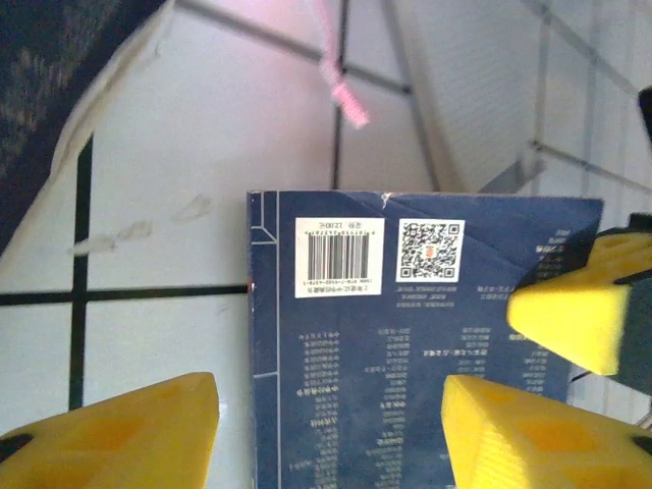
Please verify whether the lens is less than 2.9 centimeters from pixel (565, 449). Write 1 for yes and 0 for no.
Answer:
0
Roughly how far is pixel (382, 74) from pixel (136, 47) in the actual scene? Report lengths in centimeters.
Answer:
11.6 centimeters
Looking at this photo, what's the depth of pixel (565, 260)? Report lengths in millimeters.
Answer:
157 millimeters
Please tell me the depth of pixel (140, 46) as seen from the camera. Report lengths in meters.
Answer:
0.130 meters
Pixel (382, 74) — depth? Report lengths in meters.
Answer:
0.199 meters
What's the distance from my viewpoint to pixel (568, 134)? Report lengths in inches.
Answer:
13.5 inches
